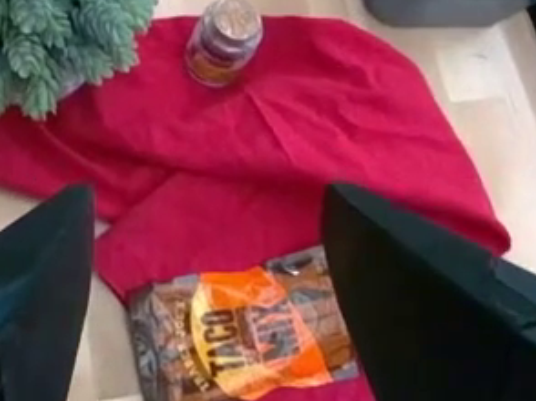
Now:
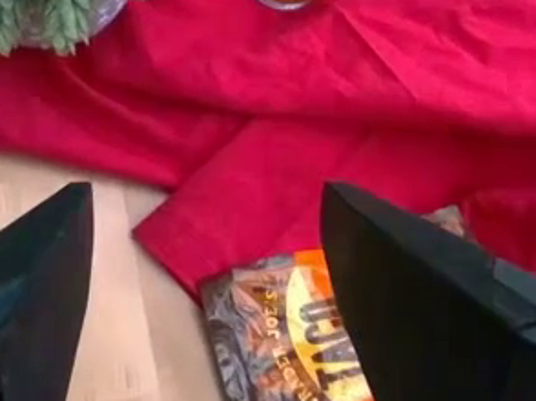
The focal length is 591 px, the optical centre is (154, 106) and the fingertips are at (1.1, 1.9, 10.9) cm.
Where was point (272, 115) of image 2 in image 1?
[191, 170]
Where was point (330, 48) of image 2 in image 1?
[239, 122]
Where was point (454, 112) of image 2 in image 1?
[322, 176]
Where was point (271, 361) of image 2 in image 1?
[177, 354]
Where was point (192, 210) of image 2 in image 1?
[127, 237]
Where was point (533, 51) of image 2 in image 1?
[387, 134]
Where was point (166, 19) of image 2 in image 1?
[121, 89]
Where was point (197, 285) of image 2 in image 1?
[126, 293]
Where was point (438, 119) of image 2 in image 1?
[310, 180]
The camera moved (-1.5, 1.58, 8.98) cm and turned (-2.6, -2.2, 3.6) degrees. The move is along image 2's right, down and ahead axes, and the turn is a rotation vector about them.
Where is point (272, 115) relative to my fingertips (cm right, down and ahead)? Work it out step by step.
In image 1: (191, 170)
Lens distortion: small
With the camera's turn undone = (191, 170) rotated by (2.6, 2.2, -3.6) degrees = (217, 140)
Parallax in x = 217 - 272 = -55 px
Pixels from centre = 217 - 154 = 63 px
Depth = (focal length · move right - pixels from centre · move ahead) / parallax = (591 · (-1.5) - 63 · 8.98) / (-55) = (-886.5 - 565.74) / (-55) = -1452.24 / (-55) = 26.4 cm
Right of the camera = (x - centre x) · depth / focal length = (272 - 154) · 26.4 / 591 = 5.3 cm
Down from the camera = (y - centre y) · depth / focal length = (115 - 106) · 26.4 / 591 = 0.4 cm
Offset = (right, down, depth) - fingertips = (5.3, 0.4, 26.4) - (1.1, 1.9, 10.9) = (4.2, -1.5, 15.5) cm
Is that point where the fingertips would close? no
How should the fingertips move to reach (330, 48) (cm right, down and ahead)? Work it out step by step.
In image 1: (239, 122)
Lens distortion: small
With the camera's turn undone = (239, 122) rotated by (2.6, 2.2, -3.6) degrees = (262, 89)
Parallax in x = 262 - 330 = -68 px
Pixels from centre = 262 - 154 = 108 px
Depth = (focal length · move right - pixels from centre · move ahead) / parallax = (591 · (-1.5) - 108 · 8.98) / (-68) = (-886.5 - 969.84) / (-68) = -1856.34 / (-68) = 27.3 cm
Right of the camera = (x - centre x) · depth / focal length = (330 - 154) · 27.3 / 591 = 8.1 cm
Down from the camera = (y - centre y) · depth / focal length = (48 - 106) · 27.3 / 591 = -2.7 cm
Offset = (right, down, depth) - fingertips = (8.1, -2.7, 27.3) - (1.1, 1.9, 10.9) = (7.0, -4.6, 16.4) cm
Is that point where the fingertips would close? no
